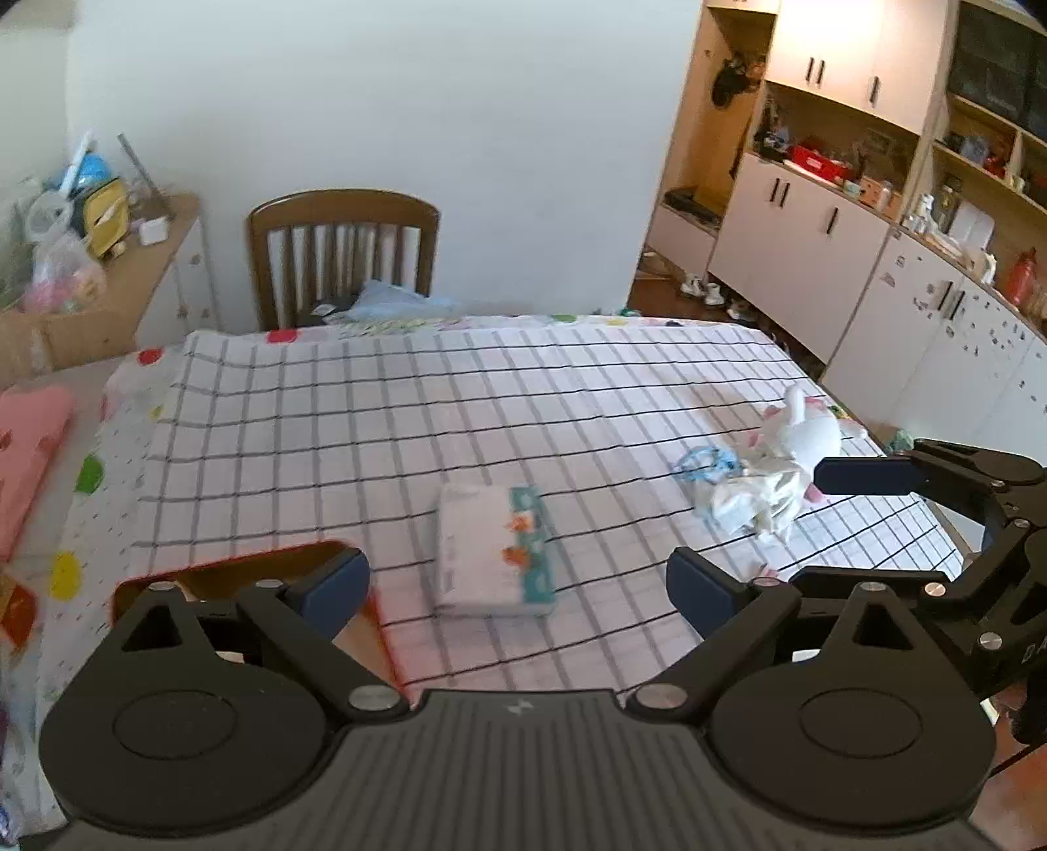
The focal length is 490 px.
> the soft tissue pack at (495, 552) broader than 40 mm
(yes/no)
Yes
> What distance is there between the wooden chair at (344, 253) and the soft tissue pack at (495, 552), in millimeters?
About 978 mm
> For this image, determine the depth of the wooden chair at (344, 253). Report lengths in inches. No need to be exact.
About 42 in
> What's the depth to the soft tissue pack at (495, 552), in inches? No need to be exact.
About 14 in
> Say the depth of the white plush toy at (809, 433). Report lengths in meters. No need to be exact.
About 0.46 m
